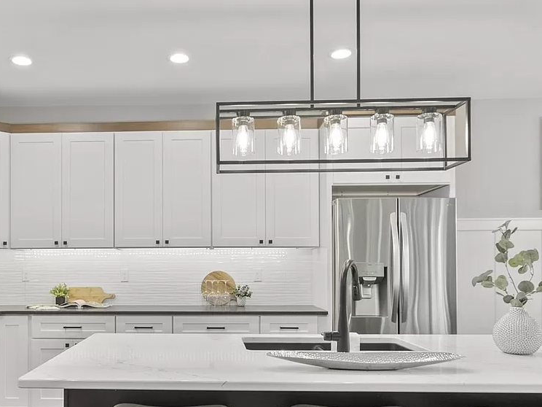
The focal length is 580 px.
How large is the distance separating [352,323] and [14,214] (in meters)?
2.99

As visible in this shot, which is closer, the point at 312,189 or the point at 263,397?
the point at 263,397

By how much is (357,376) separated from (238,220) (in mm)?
3076

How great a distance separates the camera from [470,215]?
5566 millimetres

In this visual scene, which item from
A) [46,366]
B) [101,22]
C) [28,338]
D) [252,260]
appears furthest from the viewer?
[252,260]

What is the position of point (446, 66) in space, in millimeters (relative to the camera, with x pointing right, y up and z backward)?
(1266, 997, -4653)

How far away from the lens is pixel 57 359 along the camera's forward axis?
225cm

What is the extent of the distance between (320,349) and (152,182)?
2.74 meters

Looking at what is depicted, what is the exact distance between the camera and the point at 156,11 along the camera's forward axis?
342 centimetres

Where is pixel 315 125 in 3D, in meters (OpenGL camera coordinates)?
(0.30, 0.55, -4.32)

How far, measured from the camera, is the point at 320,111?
7.92 feet

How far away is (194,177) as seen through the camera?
501 centimetres

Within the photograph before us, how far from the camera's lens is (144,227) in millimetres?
4944

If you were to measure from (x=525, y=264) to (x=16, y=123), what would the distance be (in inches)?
172

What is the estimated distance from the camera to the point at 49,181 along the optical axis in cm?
490

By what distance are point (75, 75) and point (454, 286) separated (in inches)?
135

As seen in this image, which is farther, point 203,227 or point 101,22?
point 203,227

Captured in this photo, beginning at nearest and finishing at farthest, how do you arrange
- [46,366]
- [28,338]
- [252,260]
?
[46,366] < [28,338] < [252,260]

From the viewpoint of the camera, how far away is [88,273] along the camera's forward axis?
16.9 feet

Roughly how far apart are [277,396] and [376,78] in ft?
10.5

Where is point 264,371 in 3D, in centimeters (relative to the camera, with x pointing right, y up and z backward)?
(-3, -60, -207)

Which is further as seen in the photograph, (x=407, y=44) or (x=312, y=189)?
(x=312, y=189)

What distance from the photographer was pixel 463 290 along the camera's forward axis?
216 inches
